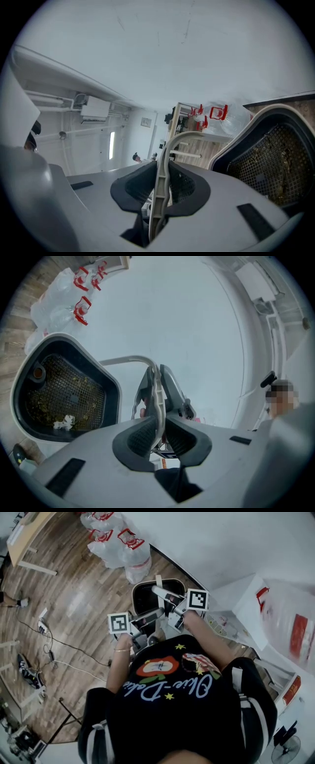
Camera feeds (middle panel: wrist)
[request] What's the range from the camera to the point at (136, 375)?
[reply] 0.518 meters
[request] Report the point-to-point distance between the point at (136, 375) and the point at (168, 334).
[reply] 0.384 meters
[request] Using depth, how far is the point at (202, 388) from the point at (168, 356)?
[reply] 0.400 meters
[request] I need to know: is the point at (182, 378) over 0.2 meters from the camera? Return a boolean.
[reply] True
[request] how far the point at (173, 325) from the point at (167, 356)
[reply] 0.259 meters
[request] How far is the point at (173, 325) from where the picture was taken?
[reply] 0.497 meters
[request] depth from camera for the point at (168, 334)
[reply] 0.506 meters
